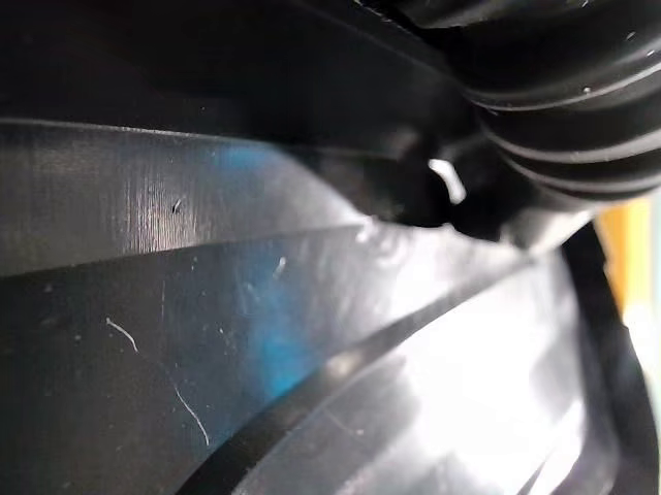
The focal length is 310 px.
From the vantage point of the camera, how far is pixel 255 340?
0.105 m

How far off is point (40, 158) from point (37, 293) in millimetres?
35

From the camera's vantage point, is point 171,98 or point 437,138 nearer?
point 171,98

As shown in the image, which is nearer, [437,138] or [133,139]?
[133,139]

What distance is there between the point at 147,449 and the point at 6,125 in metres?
0.089

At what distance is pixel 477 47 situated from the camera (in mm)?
72

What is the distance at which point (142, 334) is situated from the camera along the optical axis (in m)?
0.090

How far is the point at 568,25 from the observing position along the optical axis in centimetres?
5.4

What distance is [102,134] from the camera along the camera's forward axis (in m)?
0.090

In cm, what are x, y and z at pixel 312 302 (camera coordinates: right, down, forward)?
(-1.1, 1.7, 11.9)

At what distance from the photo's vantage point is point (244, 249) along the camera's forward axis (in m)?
0.108

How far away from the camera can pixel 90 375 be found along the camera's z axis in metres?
0.083

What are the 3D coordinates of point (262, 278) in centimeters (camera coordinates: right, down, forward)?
(-2.8, 0.8, 11.0)

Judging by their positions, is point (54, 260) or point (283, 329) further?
point (283, 329)

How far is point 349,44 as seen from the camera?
0.254ft

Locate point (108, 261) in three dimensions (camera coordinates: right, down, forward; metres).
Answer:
(-0.065, 0.001, 0.088)

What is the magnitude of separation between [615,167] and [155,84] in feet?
0.377

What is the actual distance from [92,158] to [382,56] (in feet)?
0.280

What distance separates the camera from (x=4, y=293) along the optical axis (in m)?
0.073

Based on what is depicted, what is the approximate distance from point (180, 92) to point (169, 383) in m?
0.082

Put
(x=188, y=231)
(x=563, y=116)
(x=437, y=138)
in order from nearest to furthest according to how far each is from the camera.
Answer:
(x=563, y=116) → (x=188, y=231) → (x=437, y=138)

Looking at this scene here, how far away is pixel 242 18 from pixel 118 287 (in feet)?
0.249

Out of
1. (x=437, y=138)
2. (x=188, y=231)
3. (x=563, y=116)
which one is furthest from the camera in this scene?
(x=437, y=138)
